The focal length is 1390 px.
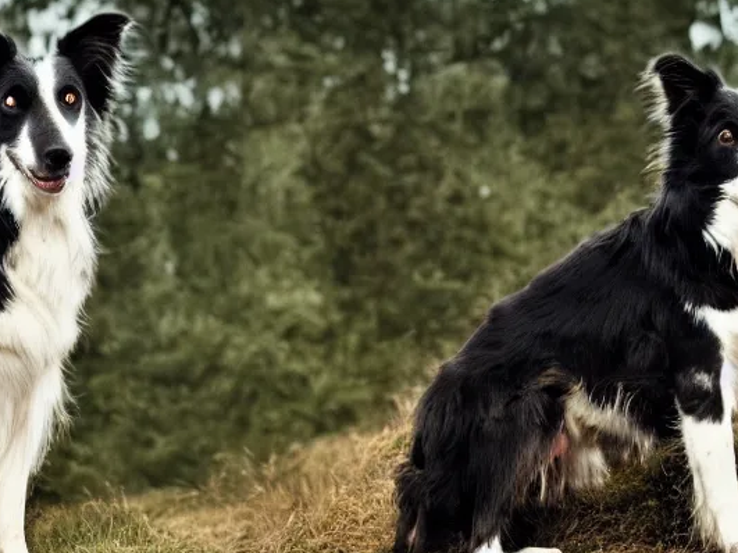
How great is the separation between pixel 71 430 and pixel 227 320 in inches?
49.6

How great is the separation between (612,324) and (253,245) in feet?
15.1

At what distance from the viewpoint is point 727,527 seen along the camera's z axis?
5.16 meters

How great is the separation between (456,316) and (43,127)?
5011 millimetres

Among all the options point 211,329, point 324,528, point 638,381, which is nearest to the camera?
point 638,381

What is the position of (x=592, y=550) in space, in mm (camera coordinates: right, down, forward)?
(915, 1121, 5716)

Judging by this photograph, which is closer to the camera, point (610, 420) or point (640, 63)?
point (610, 420)

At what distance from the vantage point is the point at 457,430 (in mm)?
5399

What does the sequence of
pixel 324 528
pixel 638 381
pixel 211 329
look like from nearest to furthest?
pixel 638 381
pixel 324 528
pixel 211 329

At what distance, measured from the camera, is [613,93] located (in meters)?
9.48

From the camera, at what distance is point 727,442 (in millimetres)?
5128

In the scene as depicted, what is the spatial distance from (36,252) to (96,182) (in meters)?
0.40

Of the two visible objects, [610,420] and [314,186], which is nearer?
[610,420]

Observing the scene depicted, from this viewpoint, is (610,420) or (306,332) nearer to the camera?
(610,420)

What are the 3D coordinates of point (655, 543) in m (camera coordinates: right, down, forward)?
(1.16, 1.08, 5.67)

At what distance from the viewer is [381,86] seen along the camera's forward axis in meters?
9.69

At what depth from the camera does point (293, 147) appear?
9607mm

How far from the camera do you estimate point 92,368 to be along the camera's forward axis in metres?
9.39

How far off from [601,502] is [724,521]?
93cm

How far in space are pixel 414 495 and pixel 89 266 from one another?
1565 millimetres

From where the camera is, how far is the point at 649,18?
9495mm

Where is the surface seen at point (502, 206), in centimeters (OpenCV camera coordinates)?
(91, -48, 953)

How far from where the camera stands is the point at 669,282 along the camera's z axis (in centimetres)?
523
